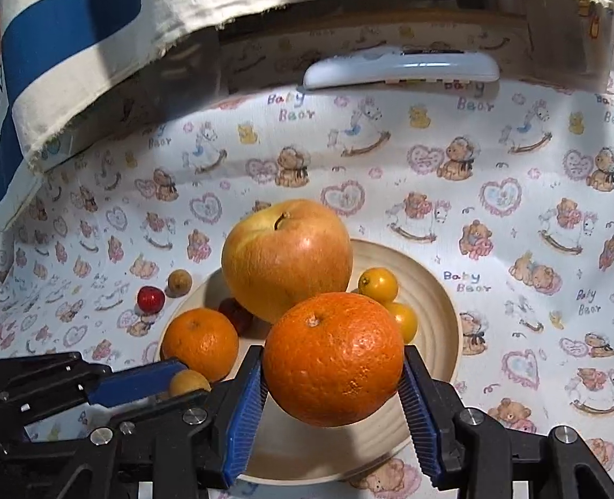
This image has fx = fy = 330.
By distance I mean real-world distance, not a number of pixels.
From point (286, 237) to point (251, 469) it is 12.6 centimeters.
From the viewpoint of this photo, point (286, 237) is 18.4 centimeters away.
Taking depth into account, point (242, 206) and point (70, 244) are 29.3 centimeters apart.
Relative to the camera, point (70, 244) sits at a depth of 37.9 centimeters.
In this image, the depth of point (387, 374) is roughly 9.2 centimeters.
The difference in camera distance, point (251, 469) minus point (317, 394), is 4.5 centimeters.
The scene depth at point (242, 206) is 29.3 centimeters.
